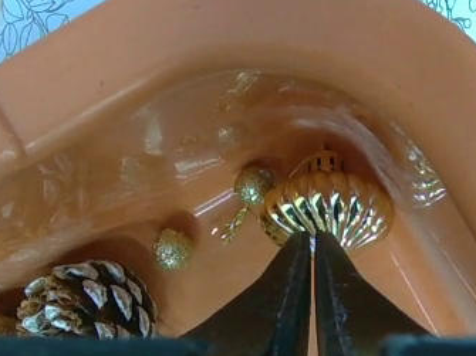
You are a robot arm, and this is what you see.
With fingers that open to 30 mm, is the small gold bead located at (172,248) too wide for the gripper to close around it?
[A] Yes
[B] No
B
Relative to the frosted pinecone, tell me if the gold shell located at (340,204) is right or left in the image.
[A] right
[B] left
A
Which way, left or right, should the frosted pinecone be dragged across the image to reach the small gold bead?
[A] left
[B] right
B
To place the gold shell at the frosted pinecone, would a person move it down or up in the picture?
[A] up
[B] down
B
